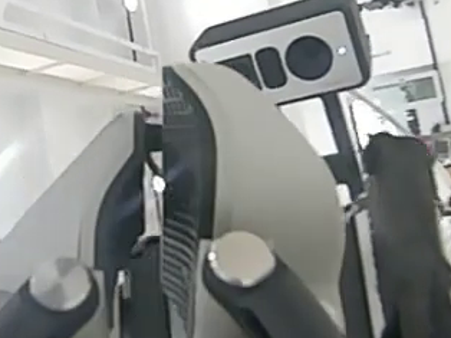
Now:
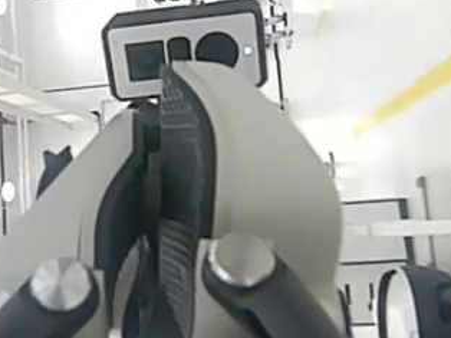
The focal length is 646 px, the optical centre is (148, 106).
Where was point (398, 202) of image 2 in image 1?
out of view
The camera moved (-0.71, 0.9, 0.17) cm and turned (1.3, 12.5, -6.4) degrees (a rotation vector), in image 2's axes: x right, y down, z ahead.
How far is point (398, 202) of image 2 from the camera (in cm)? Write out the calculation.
In image 1: out of view, so can't triangulate
Estimated depth ~ 373.4 cm
